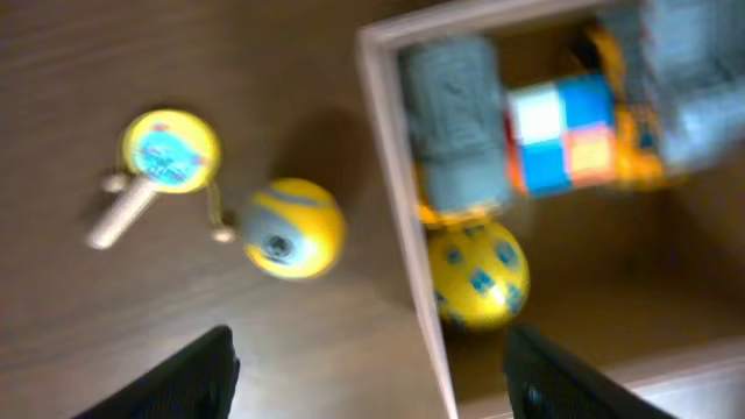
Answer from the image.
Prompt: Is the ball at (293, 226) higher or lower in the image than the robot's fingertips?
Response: higher

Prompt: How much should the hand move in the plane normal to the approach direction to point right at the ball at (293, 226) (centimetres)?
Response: left: 4.2 cm, then down: 2.5 cm

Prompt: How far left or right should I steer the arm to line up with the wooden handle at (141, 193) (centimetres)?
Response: left: 14.3 cm

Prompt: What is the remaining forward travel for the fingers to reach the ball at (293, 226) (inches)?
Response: 4.2 in

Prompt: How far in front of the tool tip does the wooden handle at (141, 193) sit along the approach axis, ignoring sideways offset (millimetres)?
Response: 142 mm

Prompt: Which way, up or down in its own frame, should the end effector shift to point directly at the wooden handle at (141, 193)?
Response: down

